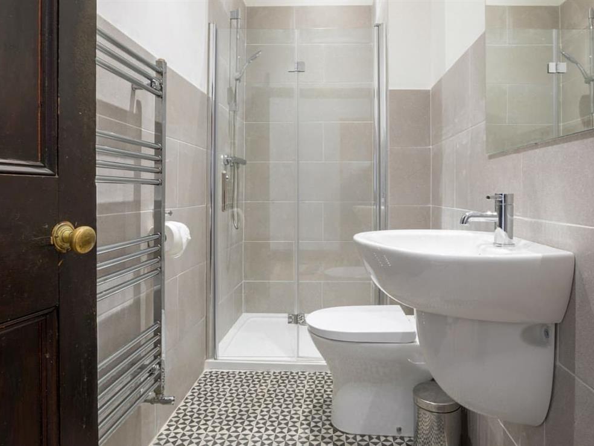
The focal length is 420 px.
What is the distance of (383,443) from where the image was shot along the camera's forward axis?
165 centimetres

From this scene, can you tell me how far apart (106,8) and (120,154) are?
1.49ft

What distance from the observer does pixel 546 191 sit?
1120mm

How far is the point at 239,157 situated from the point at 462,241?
1.54 meters

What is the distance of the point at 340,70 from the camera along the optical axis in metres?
2.47

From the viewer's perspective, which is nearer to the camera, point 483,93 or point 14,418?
point 14,418

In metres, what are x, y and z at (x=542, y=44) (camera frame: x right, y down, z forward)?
(0.67, -0.49, 1.16)

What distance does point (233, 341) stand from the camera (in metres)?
2.55

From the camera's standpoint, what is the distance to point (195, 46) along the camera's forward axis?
7.13 feet

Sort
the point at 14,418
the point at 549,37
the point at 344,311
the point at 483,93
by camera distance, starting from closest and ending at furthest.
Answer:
the point at 14,418 → the point at 549,37 → the point at 483,93 → the point at 344,311

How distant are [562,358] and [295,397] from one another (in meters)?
1.30

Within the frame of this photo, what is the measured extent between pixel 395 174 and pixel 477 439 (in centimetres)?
137

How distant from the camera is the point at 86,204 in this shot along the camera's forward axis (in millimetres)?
749

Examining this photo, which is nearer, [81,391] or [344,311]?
[81,391]

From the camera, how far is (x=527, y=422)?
1104 millimetres

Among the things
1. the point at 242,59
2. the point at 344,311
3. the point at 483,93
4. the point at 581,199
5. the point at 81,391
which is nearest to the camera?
the point at 81,391

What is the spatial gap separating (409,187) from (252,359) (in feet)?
4.33

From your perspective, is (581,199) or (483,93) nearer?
(581,199)

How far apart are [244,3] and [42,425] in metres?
3.10

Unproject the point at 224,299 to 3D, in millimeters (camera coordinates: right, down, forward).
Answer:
(-426, 451, 2498)

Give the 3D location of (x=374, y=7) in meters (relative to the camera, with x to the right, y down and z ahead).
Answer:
(0.53, -1.46, 2.88)

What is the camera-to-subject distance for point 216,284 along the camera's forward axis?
7.94ft

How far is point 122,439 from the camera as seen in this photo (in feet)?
4.64
